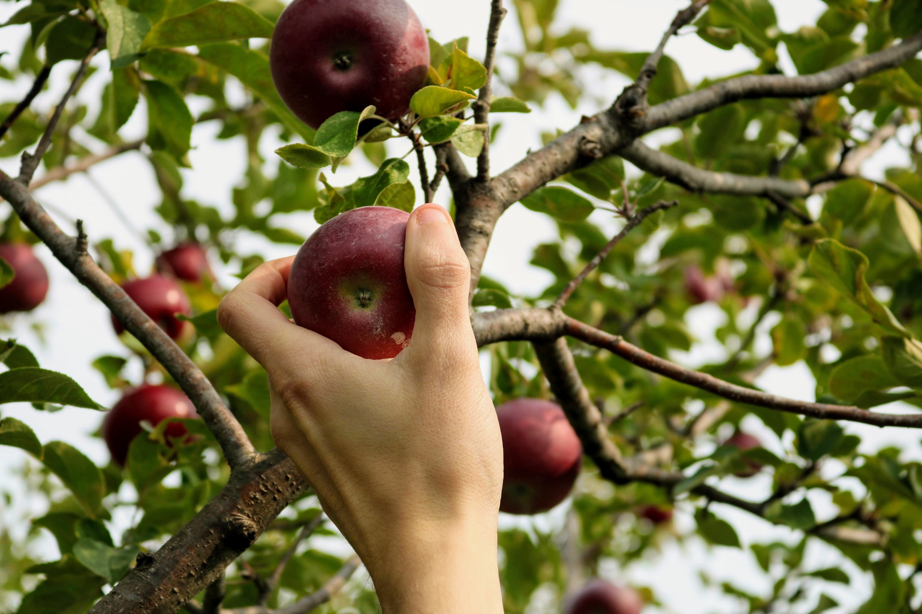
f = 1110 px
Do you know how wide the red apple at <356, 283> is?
Looks like 2.7 in.

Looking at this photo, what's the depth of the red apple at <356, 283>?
20.0 in, roughly.

